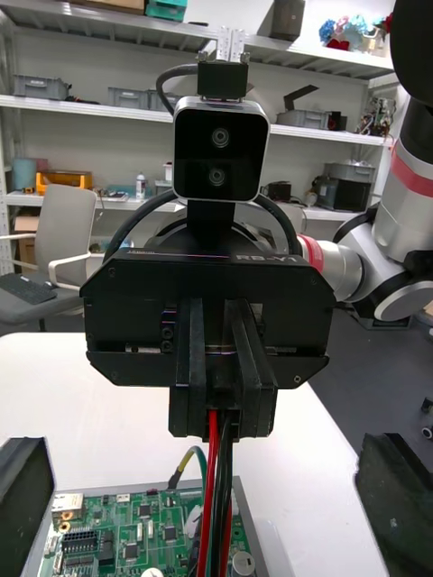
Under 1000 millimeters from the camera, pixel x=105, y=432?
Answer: Yes.
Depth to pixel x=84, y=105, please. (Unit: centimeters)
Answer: 209.2 centimeters.
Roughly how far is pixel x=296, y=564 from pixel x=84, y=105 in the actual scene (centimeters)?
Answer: 235.9 centimeters.
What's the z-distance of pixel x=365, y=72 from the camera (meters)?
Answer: 2.637 meters.
